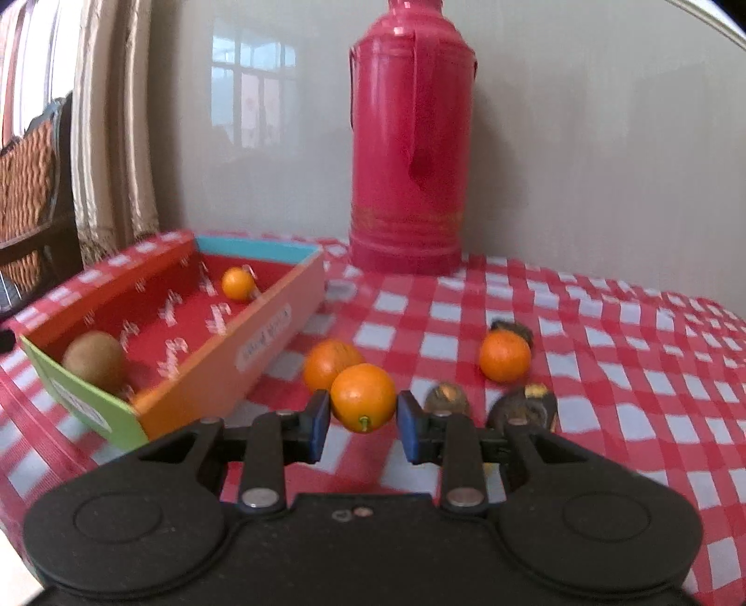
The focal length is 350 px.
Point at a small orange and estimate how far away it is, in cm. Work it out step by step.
Location: (239, 283)
Endpoints: (230, 299), (245, 269)
Apparent span = sqrt((245 - 230)**2 + (299 - 269)**2) = 34 px
Real span ~ 3.3 cm
Depth = focal length * real span / apparent span = 350 * 3.3 / 34 = 34.0 cm
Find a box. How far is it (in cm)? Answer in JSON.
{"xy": [187, 336], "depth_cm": 28.2}
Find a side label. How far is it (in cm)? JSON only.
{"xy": [264, 344], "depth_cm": 23.7}
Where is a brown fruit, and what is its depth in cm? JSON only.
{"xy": [93, 357], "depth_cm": 18.4}
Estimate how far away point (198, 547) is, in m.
0.040
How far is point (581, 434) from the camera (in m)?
0.191
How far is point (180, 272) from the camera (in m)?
0.345
